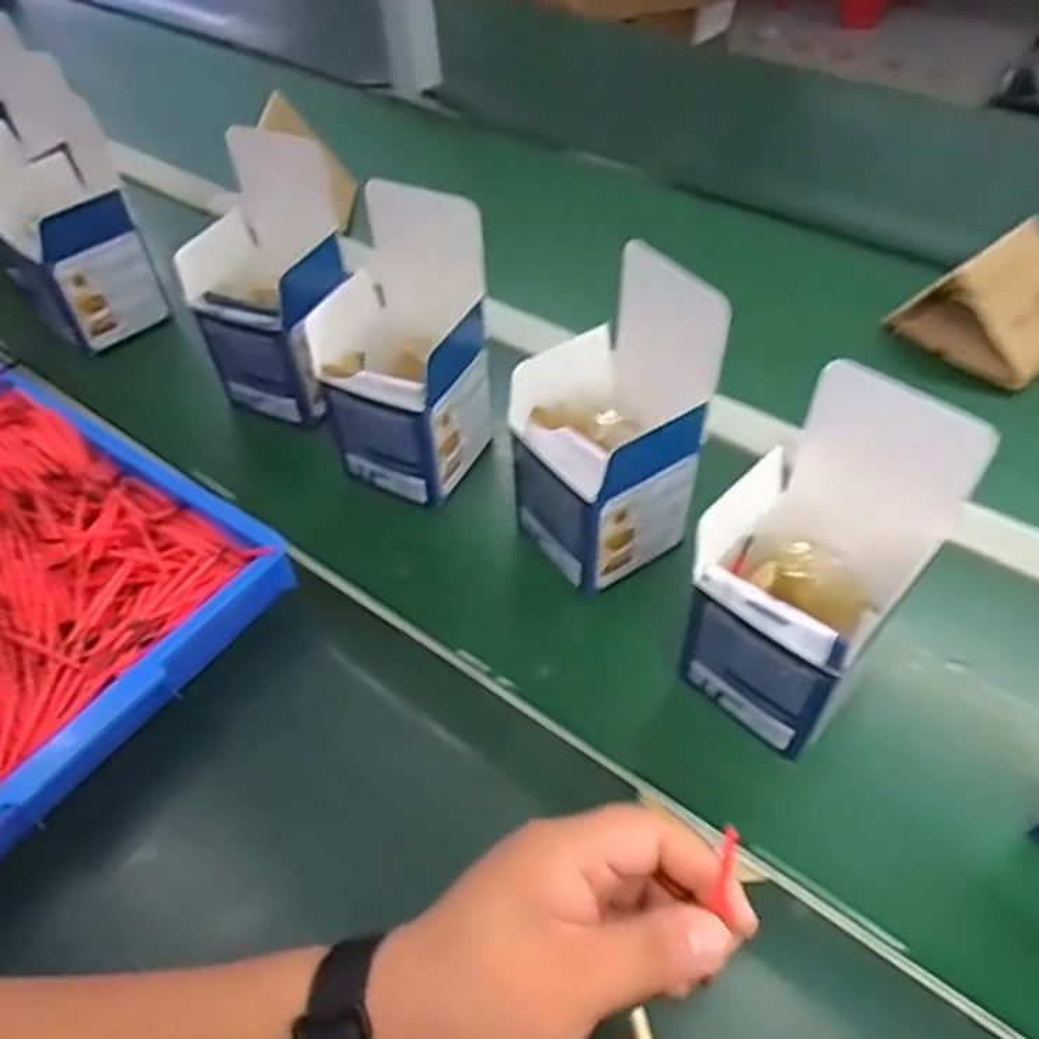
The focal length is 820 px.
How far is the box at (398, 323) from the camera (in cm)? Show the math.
Edges: (390, 180), (404, 498)
True span ≈ 21.0 cm
Span in the image = √((404 − 390)² + (498 − 180)²) = 318 px
Distance = focal length × true span ÷ span in the image = 820 × 21.0 ÷ 318 = 54.2 cm
